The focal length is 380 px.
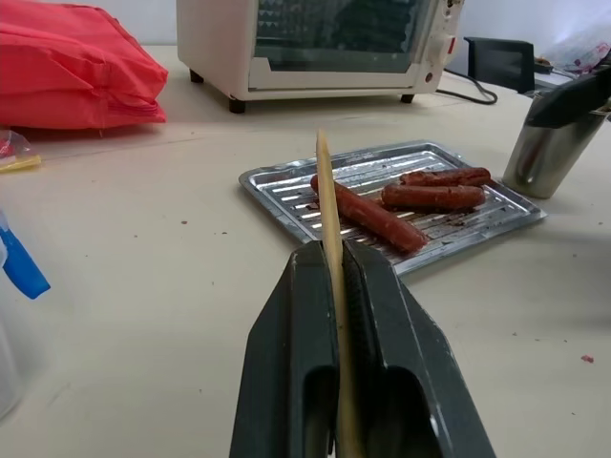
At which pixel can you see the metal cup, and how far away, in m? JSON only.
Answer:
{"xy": [537, 153], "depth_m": 0.339}

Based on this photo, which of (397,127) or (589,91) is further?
(397,127)

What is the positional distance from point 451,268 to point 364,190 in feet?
0.338

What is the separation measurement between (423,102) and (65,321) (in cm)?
58.5

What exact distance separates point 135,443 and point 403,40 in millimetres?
519

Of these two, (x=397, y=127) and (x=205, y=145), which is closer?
(x=205, y=145)

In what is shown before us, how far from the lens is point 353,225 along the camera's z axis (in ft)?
0.860

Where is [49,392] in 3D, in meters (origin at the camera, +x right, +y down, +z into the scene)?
(-0.093, 0.059, 0.135)

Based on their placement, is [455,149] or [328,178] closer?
[328,178]

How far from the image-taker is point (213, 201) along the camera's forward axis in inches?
10.53

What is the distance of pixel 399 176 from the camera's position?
1.052 ft

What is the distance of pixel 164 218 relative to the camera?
0.799 ft

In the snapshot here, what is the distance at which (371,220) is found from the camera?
0.828 feet

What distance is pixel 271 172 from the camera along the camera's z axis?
11.73 inches

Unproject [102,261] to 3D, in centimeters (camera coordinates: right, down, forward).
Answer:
(-10.9, 1.6, 20.2)

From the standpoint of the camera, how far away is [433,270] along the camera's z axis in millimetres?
228

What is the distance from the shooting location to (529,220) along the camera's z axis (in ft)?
0.974

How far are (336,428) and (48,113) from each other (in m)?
0.324
